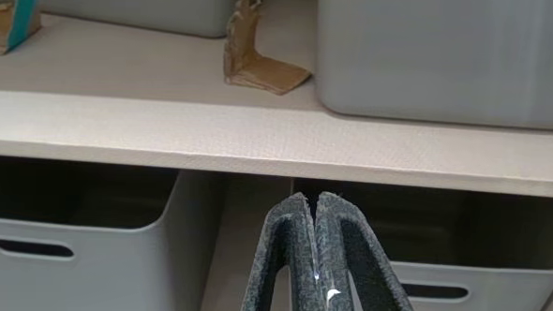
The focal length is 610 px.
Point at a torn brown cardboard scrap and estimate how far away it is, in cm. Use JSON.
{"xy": [258, 71], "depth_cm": 53.2}
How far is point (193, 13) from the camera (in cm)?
55.6
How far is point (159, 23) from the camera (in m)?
0.57
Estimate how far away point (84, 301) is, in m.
0.65
